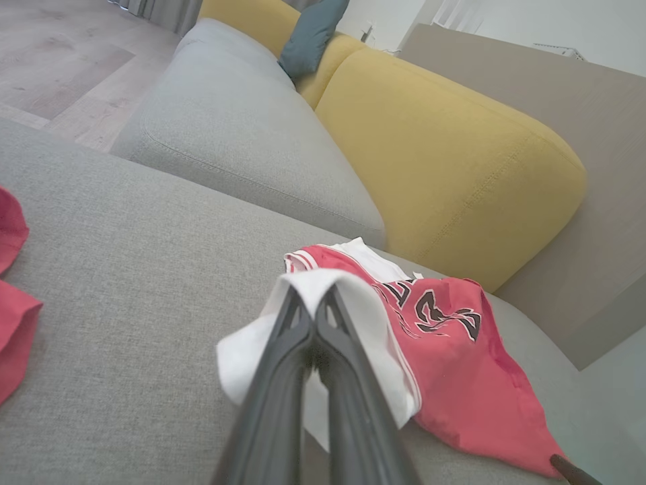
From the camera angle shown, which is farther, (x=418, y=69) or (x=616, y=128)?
(x=418, y=69)

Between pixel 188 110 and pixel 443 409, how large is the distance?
2.061 ft

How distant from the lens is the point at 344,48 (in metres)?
1.569

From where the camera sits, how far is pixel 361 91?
1.205 m

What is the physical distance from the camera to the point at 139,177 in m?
0.348

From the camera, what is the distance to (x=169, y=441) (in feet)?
0.532

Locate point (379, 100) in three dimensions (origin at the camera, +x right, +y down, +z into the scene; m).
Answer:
(0.180, -0.452, 1.066)

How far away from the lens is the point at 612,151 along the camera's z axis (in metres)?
0.759

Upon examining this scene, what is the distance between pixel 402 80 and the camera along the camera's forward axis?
1.012 m

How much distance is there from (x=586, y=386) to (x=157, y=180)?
0.728 m

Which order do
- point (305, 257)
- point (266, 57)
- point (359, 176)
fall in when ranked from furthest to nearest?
point (266, 57)
point (359, 176)
point (305, 257)

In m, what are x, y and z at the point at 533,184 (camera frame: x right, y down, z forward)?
(0.417, -0.115, 0.663)

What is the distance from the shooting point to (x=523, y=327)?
24.50 inches

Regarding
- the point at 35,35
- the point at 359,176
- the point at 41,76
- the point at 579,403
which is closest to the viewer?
the point at 579,403

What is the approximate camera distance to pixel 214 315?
0.237m

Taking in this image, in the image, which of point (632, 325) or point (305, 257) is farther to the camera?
point (632, 325)

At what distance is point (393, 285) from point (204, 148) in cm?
40.4

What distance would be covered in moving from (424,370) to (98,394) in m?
0.194

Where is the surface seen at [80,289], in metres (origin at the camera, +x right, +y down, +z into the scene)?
(-0.154, 0.030, 0.200)

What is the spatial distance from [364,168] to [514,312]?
56.5 cm

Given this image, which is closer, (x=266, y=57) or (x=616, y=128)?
(x=616, y=128)

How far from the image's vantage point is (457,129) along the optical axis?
74.6 cm

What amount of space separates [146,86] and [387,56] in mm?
1171
